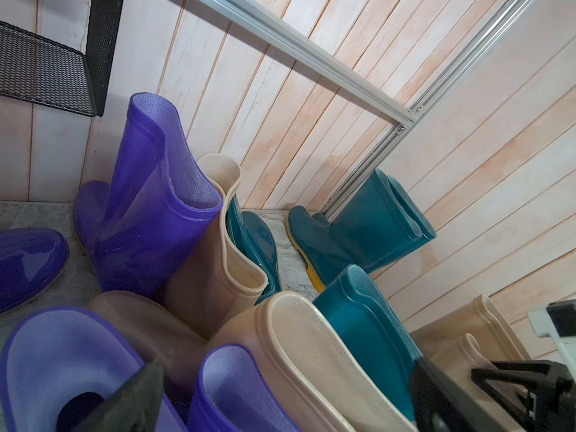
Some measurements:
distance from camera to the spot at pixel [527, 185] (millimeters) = 604
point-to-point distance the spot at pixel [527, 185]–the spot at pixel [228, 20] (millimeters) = 679
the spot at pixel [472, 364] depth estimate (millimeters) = 396
